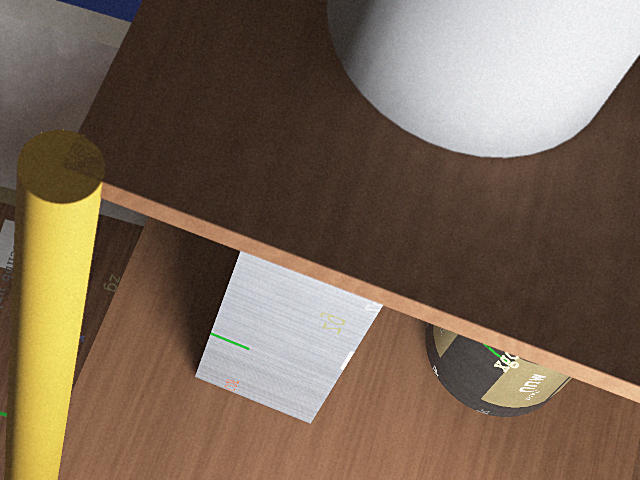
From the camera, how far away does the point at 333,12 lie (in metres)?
0.373

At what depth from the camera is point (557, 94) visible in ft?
1.134

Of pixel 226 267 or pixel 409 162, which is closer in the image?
pixel 409 162

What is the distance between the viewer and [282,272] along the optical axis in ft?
1.661

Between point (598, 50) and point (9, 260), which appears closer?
point (598, 50)

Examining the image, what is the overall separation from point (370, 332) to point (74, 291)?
0.275 m

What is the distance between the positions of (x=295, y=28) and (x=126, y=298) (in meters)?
0.274

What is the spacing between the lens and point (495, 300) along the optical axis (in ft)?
1.147

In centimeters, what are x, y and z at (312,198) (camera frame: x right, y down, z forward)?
(-0.2, -1.1, 35.2)

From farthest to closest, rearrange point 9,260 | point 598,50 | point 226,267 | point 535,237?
point 9,260 > point 226,267 > point 535,237 > point 598,50

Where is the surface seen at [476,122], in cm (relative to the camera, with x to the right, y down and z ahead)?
(4.1, -3.1, 35.6)

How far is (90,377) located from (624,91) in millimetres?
302

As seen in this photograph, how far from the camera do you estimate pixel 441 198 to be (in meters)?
0.361

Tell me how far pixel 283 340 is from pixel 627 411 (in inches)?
7.69

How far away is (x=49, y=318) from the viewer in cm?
39.6

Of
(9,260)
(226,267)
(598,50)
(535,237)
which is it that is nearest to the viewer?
(598,50)

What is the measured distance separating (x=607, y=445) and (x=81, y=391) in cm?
24.7

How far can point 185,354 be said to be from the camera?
61.7cm

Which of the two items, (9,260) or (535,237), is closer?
(535,237)

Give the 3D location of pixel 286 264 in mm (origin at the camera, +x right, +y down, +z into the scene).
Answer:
(-9, 6, 348)

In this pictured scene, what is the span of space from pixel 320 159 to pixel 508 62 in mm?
57

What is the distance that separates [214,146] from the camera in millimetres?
353

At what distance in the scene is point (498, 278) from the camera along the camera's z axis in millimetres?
353
